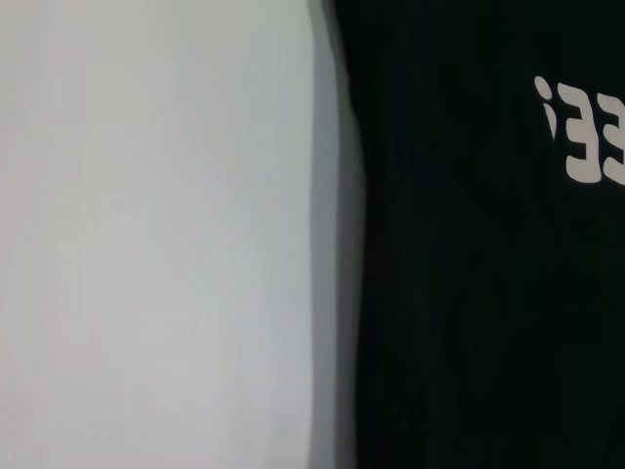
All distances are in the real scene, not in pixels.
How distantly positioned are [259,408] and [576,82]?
26.0 centimetres

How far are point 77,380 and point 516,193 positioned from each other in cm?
20.4

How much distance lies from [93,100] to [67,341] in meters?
0.069

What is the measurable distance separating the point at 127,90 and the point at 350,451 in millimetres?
133

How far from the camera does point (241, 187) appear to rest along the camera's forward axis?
194 millimetres

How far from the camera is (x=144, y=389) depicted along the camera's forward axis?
0.161 metres

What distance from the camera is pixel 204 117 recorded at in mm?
193

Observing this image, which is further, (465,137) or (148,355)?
(465,137)

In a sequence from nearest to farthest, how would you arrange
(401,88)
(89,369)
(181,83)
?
(89,369), (181,83), (401,88)

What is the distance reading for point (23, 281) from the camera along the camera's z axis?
0.494ft

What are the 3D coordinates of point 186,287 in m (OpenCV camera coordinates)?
(-0.035, 0.015, 0.175)

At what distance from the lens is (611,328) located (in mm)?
293

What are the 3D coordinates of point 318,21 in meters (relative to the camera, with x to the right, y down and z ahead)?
(0.005, -0.085, 0.234)

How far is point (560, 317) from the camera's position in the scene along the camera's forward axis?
10.69 inches

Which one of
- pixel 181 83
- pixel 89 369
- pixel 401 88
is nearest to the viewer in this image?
pixel 89 369

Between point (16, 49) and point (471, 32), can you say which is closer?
point (16, 49)

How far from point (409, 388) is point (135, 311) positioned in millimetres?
102

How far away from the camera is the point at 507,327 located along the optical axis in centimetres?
24.9

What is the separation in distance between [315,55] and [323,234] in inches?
2.80

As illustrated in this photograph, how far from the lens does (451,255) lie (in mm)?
239

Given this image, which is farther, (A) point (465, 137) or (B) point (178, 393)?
(A) point (465, 137)

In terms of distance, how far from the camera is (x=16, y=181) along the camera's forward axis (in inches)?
6.12

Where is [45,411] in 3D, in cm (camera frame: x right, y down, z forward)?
(-6.3, 4.2, 14.6)
